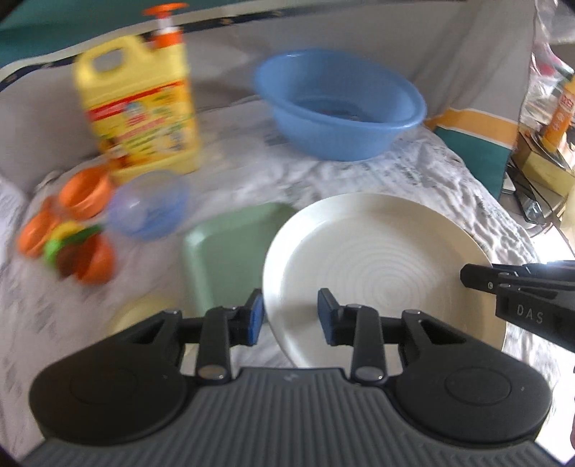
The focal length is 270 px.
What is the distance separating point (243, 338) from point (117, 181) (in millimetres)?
375

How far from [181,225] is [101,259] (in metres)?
0.111

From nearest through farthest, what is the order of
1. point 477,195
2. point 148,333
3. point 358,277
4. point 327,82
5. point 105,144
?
point 148,333
point 358,277
point 105,144
point 477,195
point 327,82

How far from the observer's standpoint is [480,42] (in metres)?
0.358

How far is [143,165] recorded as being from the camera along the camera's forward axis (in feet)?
1.111

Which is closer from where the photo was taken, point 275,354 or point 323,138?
point 275,354

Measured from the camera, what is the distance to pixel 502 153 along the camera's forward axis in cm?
38.6

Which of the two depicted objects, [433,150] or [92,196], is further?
[433,150]

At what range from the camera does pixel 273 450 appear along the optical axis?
3.7cm

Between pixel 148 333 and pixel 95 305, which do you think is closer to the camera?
pixel 148 333

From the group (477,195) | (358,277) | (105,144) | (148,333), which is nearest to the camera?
(148,333)

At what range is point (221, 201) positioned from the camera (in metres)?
0.337

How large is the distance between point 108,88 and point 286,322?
0.333 metres

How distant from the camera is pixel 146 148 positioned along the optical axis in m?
0.323

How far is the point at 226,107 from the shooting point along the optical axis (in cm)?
43.9

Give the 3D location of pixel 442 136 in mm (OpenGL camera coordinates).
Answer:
(344, 211, -505)

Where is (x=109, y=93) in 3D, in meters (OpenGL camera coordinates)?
(-0.226, 0.172, -0.245)

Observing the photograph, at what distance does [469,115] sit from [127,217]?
0.646 meters

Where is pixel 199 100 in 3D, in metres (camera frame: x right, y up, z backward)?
(-0.166, 0.240, -0.431)

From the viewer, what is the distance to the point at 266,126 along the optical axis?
43.5 cm

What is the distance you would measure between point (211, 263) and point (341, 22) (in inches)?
18.56

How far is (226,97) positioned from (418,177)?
36.4 centimetres

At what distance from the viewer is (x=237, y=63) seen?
42.0 centimetres
